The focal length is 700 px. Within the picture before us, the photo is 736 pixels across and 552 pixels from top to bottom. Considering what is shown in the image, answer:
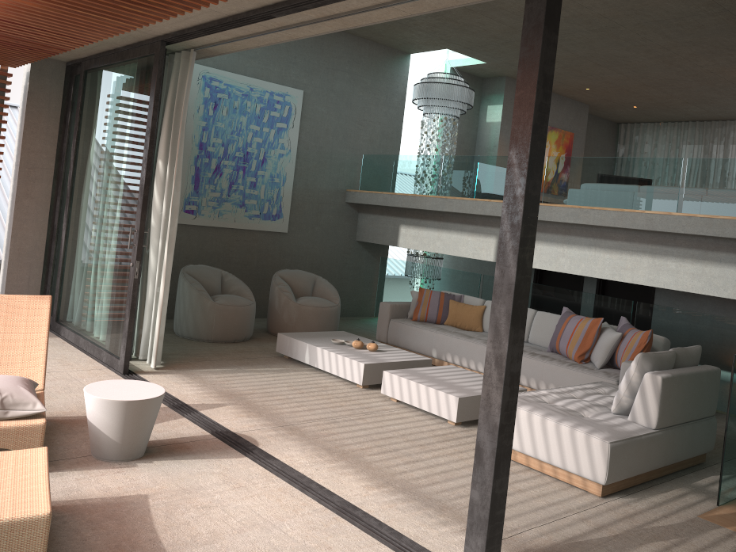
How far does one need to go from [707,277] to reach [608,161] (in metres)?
1.61

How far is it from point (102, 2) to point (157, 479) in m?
2.96

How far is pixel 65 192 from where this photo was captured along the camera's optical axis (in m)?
7.83

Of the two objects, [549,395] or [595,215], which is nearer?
[549,395]

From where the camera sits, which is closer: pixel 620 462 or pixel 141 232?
pixel 620 462

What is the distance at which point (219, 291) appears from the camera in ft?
27.7

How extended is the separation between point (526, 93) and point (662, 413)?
8.95 ft

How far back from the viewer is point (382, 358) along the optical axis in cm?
685

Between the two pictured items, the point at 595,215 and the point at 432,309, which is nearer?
the point at 595,215

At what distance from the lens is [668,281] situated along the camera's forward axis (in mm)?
7138

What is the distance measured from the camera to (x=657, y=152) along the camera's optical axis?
577 inches

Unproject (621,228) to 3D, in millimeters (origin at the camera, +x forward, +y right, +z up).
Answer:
(7529, 2748, 515)

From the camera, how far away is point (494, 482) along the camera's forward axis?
331cm

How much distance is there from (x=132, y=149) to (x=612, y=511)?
15.9ft

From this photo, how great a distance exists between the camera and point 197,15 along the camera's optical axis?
5119mm

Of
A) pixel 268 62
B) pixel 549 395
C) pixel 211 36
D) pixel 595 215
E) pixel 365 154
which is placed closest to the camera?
pixel 549 395

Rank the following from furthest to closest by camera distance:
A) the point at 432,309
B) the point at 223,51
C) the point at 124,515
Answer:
the point at 432,309
the point at 223,51
the point at 124,515

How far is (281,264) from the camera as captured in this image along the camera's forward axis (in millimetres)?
10079

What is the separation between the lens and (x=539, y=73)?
314 centimetres

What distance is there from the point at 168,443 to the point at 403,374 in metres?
2.23

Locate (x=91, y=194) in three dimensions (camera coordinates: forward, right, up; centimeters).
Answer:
(703, -278, 82)

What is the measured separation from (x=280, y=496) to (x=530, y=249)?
78.8 inches

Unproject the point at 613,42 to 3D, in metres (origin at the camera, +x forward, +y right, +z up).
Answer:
(9.15, 3.31, 3.14)
